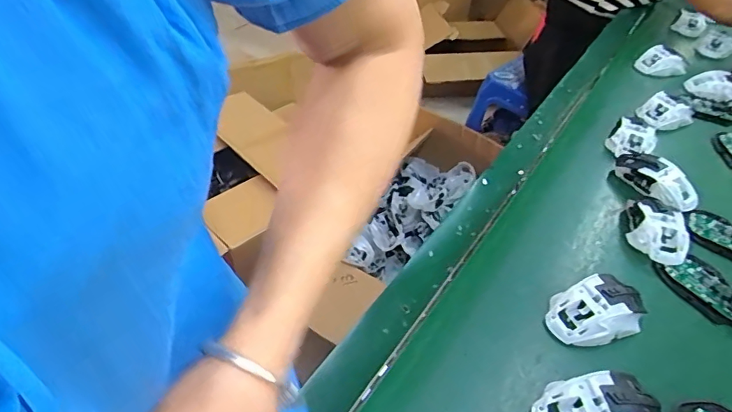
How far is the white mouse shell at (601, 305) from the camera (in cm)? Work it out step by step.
Endpoints: (546, 312), (646, 312)
Physical size: about 10.7 cm
Size in pixels = 646 - 546 = 100 px
Focal length: about 480 px
Distance from the camera = focal length * physical size / size in pixels = 480 * 10.7 / 100 = 51.4 cm
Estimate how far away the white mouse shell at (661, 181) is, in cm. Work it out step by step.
Endpoints: (614, 161), (699, 198)
Physical size: about 13.0 cm
Size in pixels = sqrt((699 - 614)^2 + (198 - 161)^2) = 93 px
Distance from the camera = focal length * physical size / size in pixels = 480 * 13.0 / 93 = 67.1 cm
